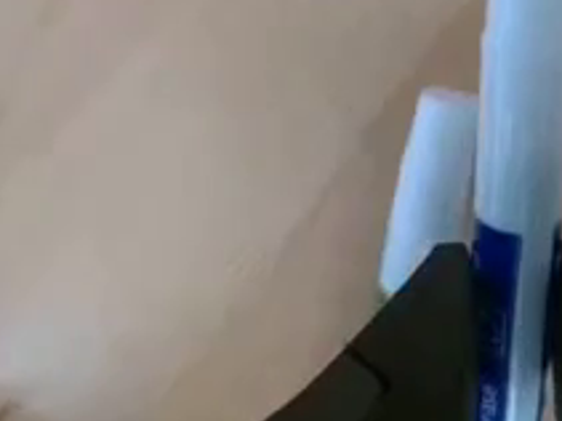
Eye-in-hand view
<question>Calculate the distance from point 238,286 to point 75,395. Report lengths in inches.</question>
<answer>1.5 in</answer>
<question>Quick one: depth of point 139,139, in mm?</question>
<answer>137 mm</answer>
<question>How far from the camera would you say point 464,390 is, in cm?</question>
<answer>7.4 cm</answer>
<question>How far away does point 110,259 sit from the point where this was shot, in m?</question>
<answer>0.147 m</answer>
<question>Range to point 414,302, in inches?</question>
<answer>3.3 in</answer>
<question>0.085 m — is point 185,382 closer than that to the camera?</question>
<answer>no</answer>
